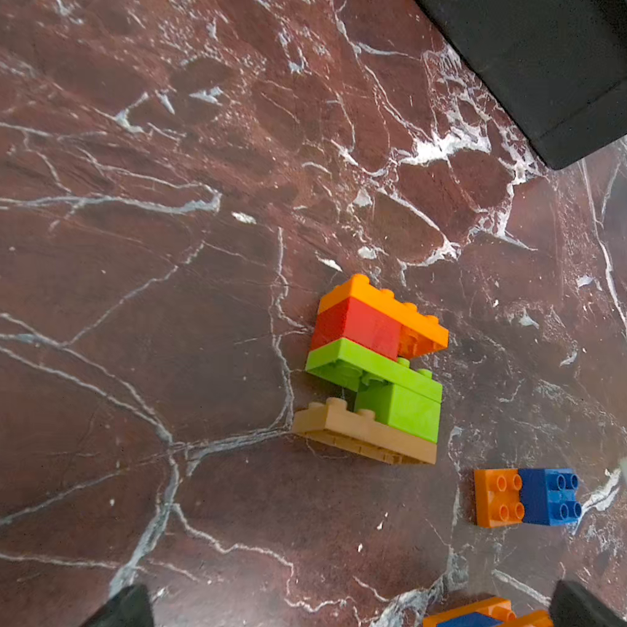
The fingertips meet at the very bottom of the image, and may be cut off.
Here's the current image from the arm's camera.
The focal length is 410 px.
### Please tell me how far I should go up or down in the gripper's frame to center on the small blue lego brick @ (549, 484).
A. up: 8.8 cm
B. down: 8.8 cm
B

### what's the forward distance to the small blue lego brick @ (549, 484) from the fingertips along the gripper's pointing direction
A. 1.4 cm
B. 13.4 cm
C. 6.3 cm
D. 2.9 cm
B

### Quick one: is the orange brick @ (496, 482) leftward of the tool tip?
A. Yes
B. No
B

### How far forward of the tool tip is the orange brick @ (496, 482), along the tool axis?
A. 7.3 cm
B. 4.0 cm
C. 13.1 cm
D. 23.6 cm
C

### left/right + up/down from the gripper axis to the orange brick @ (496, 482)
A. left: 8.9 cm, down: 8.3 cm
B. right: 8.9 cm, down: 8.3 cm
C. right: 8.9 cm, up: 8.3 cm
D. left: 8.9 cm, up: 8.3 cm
B

